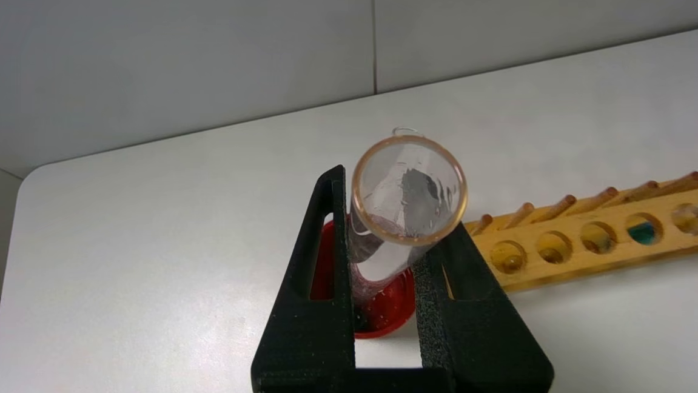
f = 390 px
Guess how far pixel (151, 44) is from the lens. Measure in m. about 0.297 meters
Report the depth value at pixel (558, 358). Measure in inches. about 12.1 inches
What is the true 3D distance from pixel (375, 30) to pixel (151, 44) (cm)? about 17.9 centimeters
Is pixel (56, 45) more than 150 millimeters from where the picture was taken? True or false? true
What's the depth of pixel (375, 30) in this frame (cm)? about 32.6 centimeters
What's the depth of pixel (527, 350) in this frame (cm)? about 7.1 centimeters
